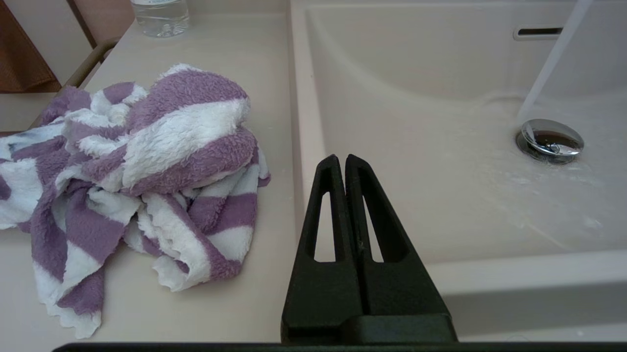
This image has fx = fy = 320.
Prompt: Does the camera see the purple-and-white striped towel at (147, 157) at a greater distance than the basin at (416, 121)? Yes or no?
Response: No

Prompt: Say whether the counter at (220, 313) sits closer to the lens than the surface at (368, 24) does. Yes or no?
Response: Yes

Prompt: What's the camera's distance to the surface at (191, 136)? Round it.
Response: The camera is 0.18 m from the surface at (191, 136).

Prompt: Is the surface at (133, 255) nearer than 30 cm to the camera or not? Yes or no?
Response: Yes

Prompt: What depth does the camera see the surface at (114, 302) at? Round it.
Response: Roughly 0.19 m from the viewpoint.

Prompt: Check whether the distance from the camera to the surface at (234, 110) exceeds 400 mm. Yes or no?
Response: No

